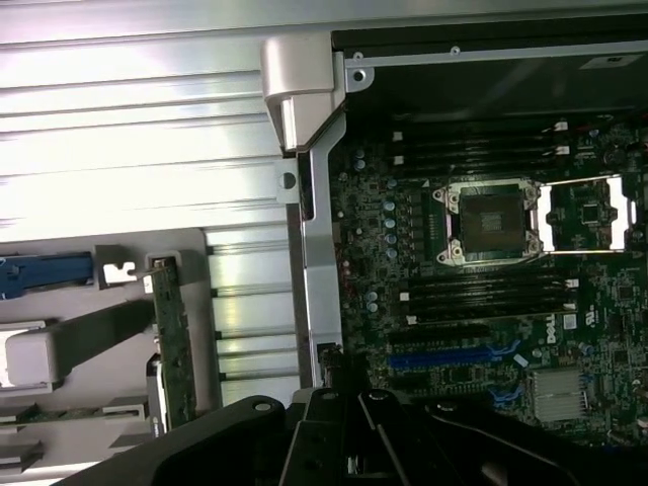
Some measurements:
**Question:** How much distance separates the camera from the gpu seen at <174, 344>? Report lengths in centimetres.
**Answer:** roughly 31.2 centimetres

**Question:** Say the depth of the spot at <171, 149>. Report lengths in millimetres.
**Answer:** roughly 365 millimetres

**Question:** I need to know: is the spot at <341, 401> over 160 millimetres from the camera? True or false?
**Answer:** false

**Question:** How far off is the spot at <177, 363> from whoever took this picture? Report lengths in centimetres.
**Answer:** roughly 30.7 centimetres

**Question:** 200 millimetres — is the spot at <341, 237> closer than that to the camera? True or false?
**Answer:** false

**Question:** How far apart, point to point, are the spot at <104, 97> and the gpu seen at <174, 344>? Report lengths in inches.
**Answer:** roughly 9.3 inches

